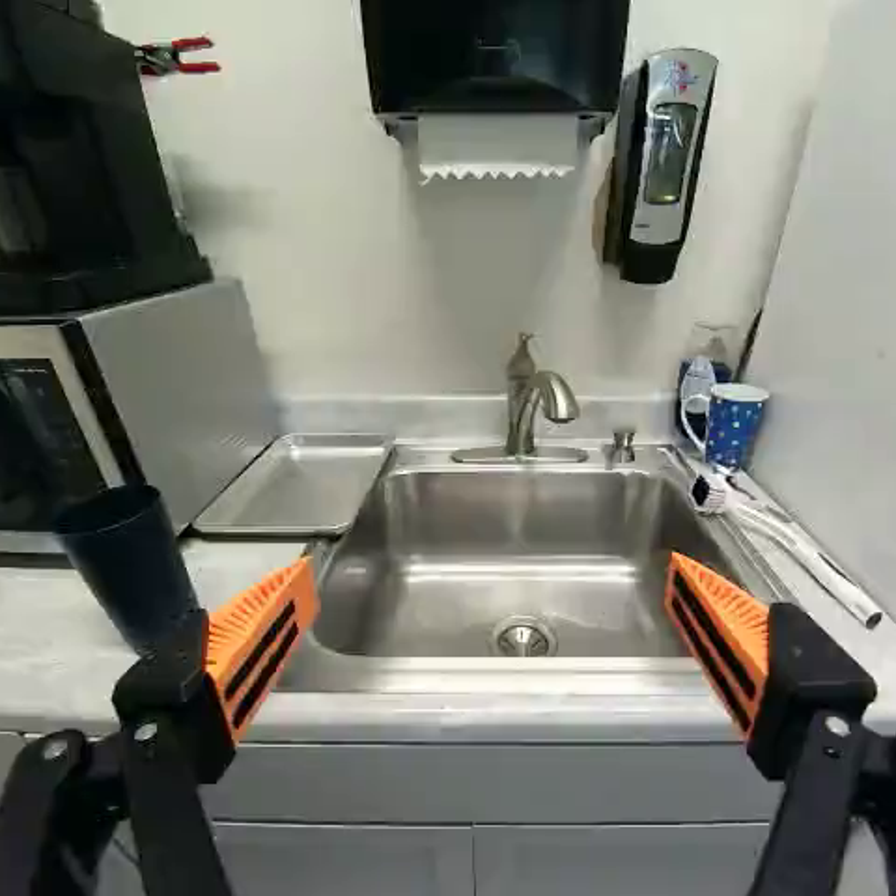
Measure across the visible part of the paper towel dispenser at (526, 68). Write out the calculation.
True size ≈ 28.9 cm
Endpoints: (368, 68), (620, 68)
Size in pixels = 620 - 368 = 252 px
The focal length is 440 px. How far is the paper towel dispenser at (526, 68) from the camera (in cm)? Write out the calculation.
Depth = focal length · true size / size in pixels = 440 · 28.9 / 252 = 50.5 cm
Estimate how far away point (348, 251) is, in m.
0.79
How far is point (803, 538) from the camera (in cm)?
59.7
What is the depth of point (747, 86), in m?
0.66
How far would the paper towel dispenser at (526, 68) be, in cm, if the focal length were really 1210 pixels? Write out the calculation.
Depth = focal length · true size / size in pixels = 1210 · 28.9 / 252 = 138.8 cm
